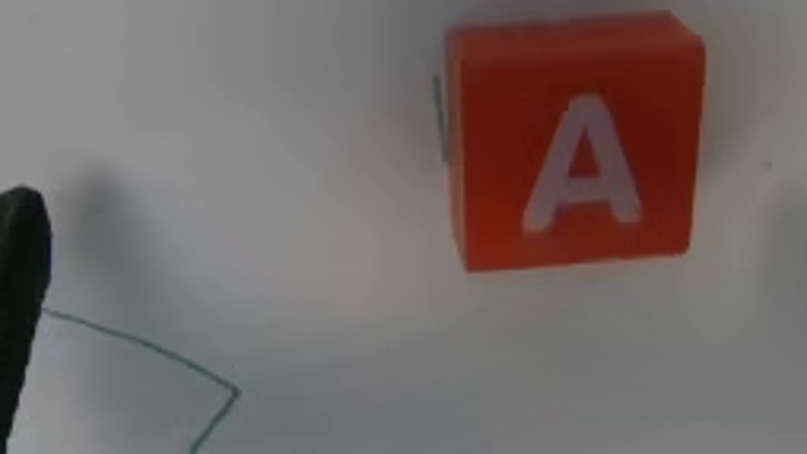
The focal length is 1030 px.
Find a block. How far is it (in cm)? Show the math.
Location: (576, 147)
Endpoints: (450, 151), (697, 132)
Size in pixels = sqrt((697 - 450)**2 + (151 - 132)**2) = 248 px
Actual size ~ 2.9 cm
Distance = focal length * actual size / size in pixels = 1030 * 2.9 / 248 = 12.0 cm
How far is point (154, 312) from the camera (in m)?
0.148
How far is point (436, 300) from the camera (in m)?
0.150
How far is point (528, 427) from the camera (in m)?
0.162
